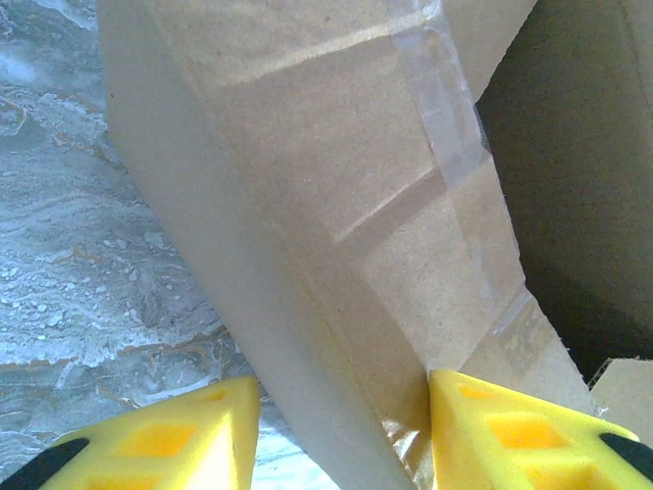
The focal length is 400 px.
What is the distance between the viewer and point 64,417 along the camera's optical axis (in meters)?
0.185

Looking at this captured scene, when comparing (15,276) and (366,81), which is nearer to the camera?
(366,81)

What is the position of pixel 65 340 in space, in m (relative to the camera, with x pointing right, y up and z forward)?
(-0.125, -0.044, 0.186)

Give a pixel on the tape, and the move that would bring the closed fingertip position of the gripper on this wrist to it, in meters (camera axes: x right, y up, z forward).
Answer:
(448, 112), offset (0.027, 0.067, 0.003)

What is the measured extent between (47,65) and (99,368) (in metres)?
0.145

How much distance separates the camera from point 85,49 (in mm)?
193

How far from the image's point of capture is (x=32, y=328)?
0.179m

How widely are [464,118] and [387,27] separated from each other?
29 mm

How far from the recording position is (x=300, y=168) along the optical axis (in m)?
0.076

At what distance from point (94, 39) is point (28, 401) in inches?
6.84

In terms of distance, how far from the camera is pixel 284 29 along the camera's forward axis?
73 mm

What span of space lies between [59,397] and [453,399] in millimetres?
190

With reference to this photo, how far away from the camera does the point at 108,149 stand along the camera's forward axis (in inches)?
7.77

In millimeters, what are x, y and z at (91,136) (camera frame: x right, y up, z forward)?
(-117, 53, 194)

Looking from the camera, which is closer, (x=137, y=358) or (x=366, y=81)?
(x=366, y=81)

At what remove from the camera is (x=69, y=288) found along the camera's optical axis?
0.187 meters

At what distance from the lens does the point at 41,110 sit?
18.3cm

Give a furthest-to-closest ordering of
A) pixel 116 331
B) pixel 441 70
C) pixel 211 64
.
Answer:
pixel 116 331 → pixel 441 70 → pixel 211 64
